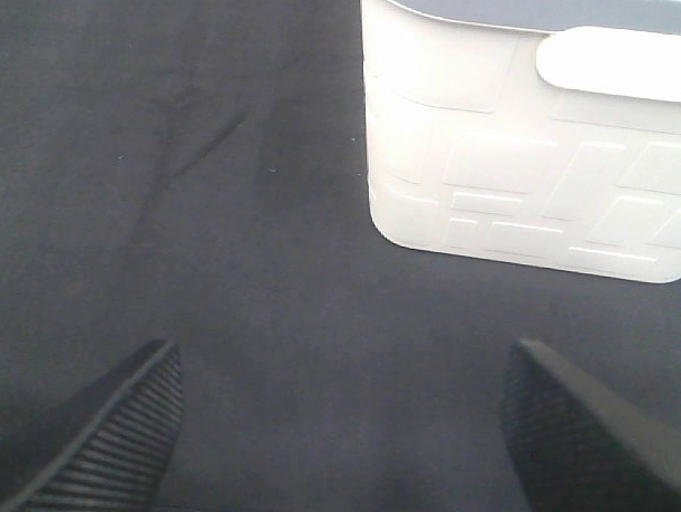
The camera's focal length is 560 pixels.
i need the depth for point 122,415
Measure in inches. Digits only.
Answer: 4
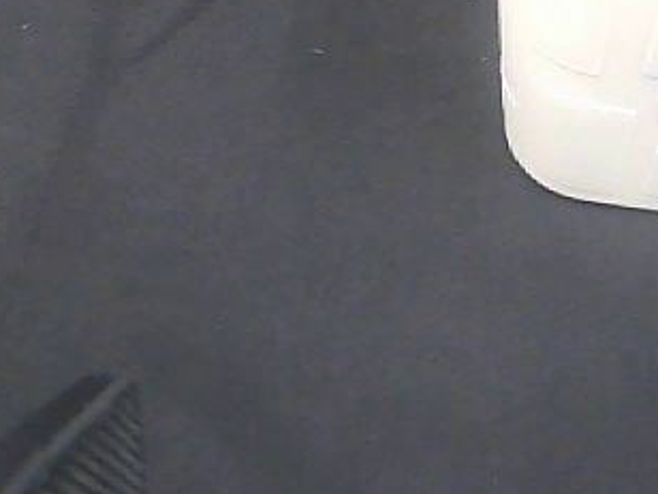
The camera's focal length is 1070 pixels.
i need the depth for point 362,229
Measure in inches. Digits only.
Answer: 14
